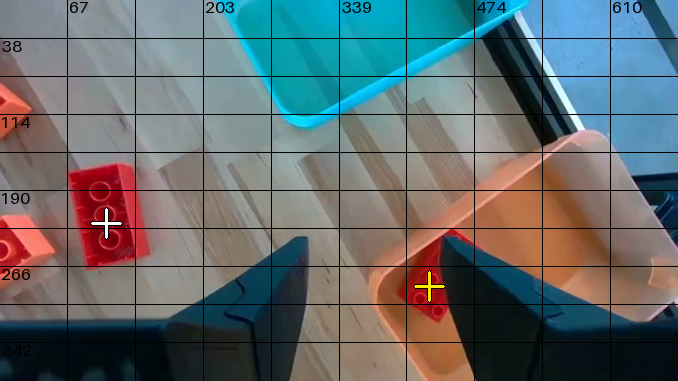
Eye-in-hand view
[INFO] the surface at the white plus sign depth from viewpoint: 8.8 inches
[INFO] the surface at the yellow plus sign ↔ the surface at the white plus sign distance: 8.7 inches
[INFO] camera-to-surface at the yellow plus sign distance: 9.6 inches
